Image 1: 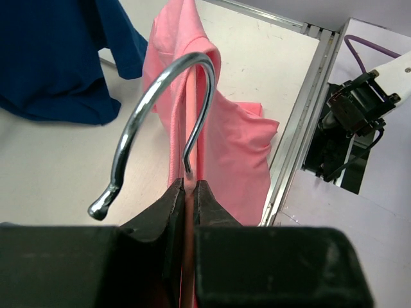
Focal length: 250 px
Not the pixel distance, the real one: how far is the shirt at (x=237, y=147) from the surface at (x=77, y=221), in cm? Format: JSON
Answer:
{"answer_cm": 32.1}
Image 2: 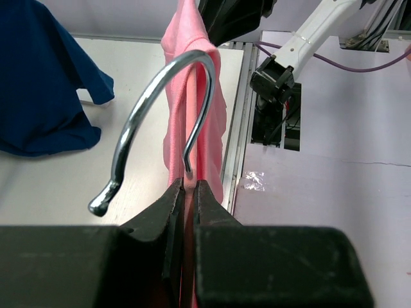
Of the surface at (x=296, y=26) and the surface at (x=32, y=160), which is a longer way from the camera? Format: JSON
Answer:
{"answer": "surface at (x=296, y=26)"}
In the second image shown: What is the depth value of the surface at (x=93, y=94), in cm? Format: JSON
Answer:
{"answer_cm": 53.6}
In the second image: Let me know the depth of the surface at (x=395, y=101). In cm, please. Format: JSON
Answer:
{"answer_cm": 63.4}
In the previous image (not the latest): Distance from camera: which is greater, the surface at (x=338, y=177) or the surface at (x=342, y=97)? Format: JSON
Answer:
{"answer": "surface at (x=338, y=177)"}
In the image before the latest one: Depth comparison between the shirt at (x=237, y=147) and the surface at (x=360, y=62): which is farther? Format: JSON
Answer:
{"answer": "surface at (x=360, y=62)"}
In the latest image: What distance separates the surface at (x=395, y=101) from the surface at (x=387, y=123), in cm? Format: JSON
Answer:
{"answer_cm": 7.4}
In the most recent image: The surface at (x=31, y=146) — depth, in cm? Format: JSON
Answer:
{"answer_cm": 60.2}
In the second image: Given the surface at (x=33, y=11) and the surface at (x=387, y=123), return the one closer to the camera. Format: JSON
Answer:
{"answer": "surface at (x=33, y=11)"}
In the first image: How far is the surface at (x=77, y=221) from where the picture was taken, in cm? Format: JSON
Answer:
{"answer_cm": 45.9}
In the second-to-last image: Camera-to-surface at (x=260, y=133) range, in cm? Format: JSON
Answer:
{"answer_cm": 45.5}
